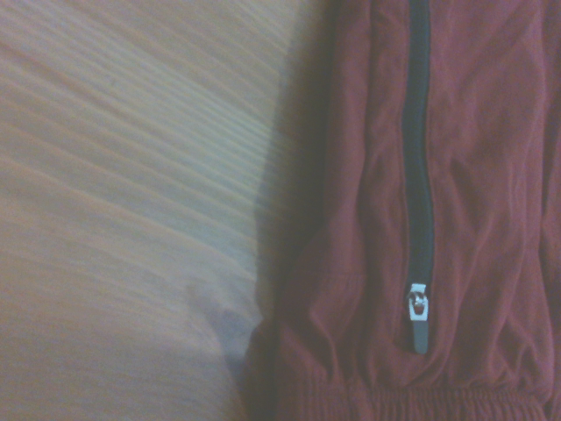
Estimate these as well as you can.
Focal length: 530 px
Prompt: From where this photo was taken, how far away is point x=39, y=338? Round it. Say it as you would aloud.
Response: Twelve centimetres

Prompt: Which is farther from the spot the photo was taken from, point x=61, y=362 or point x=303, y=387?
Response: Point x=303, y=387

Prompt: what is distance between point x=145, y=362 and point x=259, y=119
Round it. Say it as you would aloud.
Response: Eight centimetres

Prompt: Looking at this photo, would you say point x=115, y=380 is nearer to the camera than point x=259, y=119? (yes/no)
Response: Yes

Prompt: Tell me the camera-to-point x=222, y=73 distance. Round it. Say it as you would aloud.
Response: Fifteen centimetres

